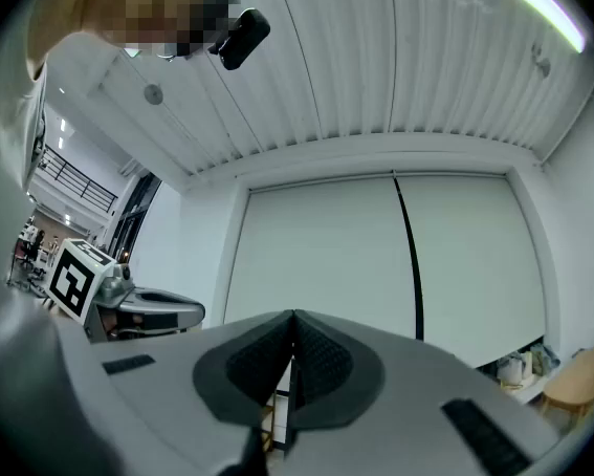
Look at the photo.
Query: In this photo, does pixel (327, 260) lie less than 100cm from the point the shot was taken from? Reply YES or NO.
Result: NO
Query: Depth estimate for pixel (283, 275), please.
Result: Somewhere near 146cm.
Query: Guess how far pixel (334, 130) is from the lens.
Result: The camera is 149cm from pixel (334, 130).
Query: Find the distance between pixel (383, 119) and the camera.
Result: Looks like 126cm.
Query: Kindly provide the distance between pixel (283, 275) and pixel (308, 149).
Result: It's about 138cm.
